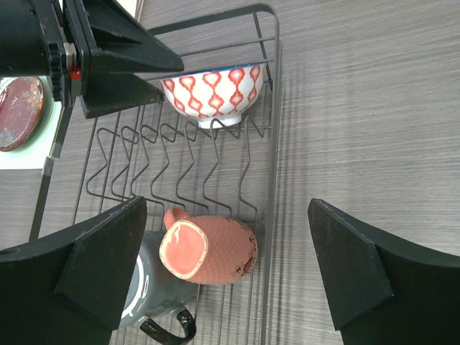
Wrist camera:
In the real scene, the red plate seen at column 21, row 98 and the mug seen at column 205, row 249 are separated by fifty-five centimetres, point to point.
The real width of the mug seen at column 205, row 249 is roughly six centimetres.
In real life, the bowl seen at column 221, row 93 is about nine centimetres long.
